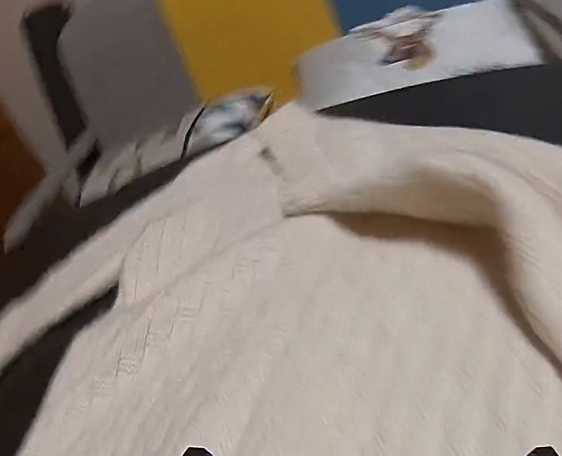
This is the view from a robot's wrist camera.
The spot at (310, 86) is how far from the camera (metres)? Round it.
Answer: 0.98 metres
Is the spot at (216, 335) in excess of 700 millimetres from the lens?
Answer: no
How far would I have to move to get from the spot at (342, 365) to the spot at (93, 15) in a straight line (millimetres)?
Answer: 1336 millimetres
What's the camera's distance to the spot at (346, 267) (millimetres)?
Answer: 295 millimetres
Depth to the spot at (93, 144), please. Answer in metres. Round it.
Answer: 1.34 metres
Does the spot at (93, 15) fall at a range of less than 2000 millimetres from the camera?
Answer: yes
